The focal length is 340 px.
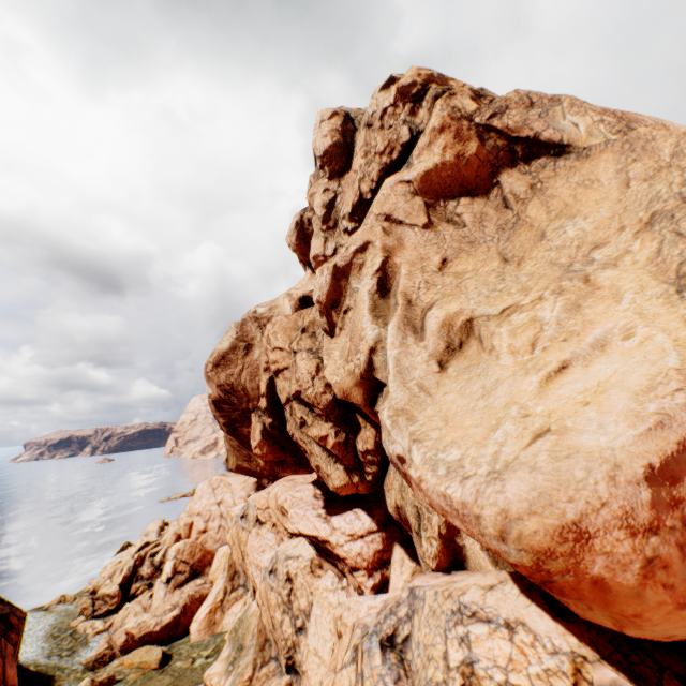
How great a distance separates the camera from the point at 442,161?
13.4 metres

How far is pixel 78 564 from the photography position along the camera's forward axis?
4588cm

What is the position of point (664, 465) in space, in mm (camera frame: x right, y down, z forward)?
(4694, 1795, 5016)

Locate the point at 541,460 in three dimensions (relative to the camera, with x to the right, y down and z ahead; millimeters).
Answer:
(3150, 1859, 5434)

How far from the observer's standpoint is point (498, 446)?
19.5ft

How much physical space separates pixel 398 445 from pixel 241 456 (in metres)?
27.4

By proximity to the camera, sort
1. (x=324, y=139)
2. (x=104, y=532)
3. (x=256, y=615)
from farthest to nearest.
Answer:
(x=104, y=532) → (x=256, y=615) → (x=324, y=139)

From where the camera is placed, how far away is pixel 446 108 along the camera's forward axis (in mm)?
14023

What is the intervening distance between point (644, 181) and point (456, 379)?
8.77 meters

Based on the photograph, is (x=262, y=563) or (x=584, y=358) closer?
(x=584, y=358)

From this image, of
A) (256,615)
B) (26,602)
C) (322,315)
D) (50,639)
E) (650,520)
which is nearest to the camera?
(650,520)

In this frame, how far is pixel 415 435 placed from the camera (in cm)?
700

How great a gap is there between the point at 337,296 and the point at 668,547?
9.81m

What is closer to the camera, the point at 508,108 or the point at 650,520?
the point at 650,520

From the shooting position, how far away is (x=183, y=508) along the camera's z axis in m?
68.0

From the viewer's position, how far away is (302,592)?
1897 centimetres

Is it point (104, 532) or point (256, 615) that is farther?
point (104, 532)

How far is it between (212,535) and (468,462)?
39961 mm

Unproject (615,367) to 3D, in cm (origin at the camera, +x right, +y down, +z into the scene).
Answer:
(503, 44, 632)

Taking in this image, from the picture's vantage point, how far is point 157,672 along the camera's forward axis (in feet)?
76.2

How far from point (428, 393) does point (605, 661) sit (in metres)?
5.93

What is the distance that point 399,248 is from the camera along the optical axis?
38.9 feet

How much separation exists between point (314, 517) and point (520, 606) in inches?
468
